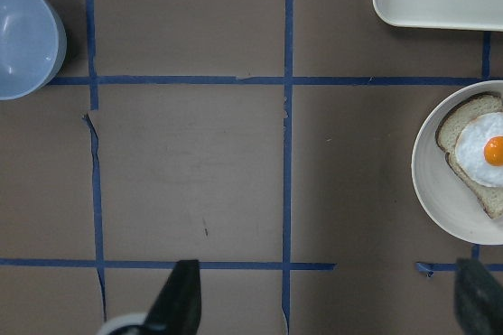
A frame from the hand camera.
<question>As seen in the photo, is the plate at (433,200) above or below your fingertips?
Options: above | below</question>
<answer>above</answer>
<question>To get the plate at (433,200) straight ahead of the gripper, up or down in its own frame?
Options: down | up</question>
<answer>down</answer>
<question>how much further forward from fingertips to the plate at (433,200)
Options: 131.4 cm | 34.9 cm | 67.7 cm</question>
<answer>34.9 cm</answer>
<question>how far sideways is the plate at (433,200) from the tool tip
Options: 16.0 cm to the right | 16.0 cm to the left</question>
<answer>16.0 cm to the right</answer>
